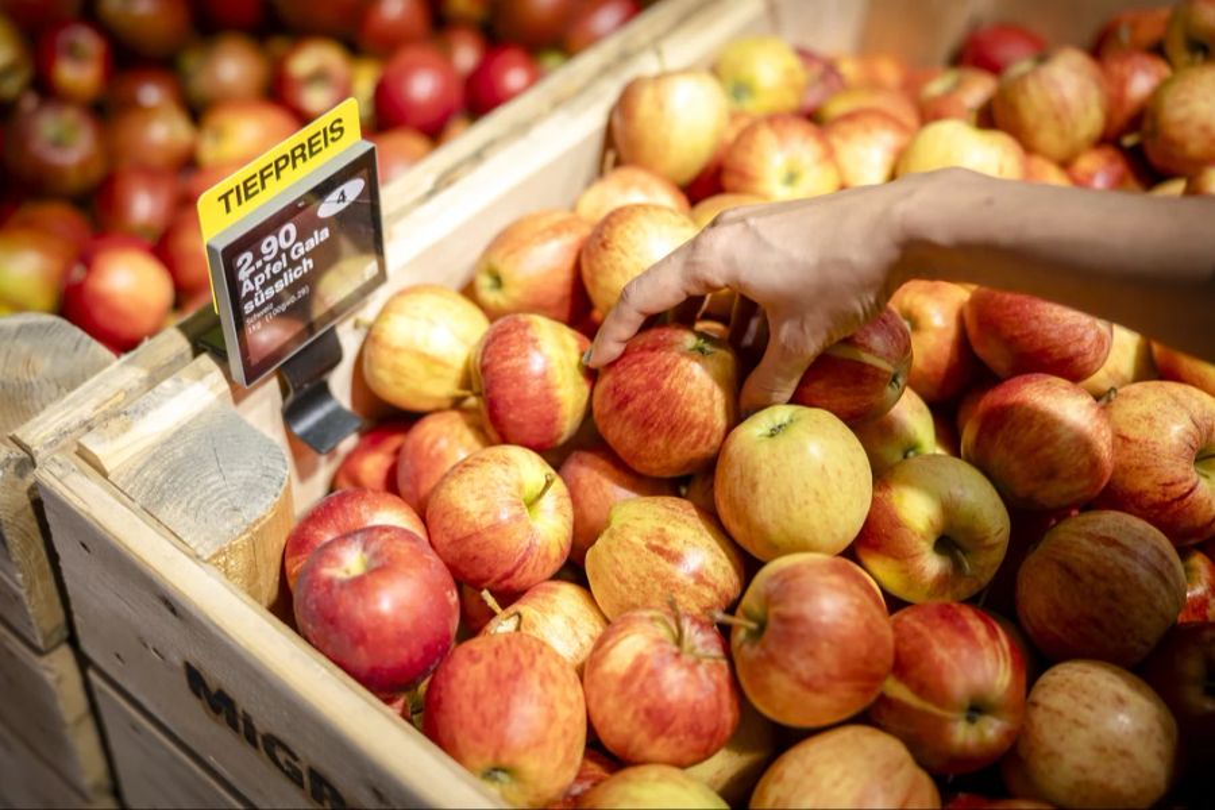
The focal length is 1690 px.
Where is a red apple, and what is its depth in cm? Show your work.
Location: (378, 606)
Edges: (317, 548), (436, 664)
Span in pixels = √((436 − 317)² + (664 − 548)²) = 166 px
Physical span ≈ 6.9 cm
Depth = focal length × physical span / span in pixels = 1690 × 6.9 / 166 = 70.2 cm
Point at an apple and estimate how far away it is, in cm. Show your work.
Location: (1100, 589)
Edges: (1017, 610), (1181, 567)
Span in pixels = √((1181 − 1017)² + (610 − 567)²) = 170 px
Physical span ≈ 7.3 cm
Depth = focal length × physical span / span in pixels = 1690 × 7.3 / 170 = 72.6 cm
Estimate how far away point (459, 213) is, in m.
0.898
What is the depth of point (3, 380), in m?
0.798
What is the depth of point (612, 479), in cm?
79.7
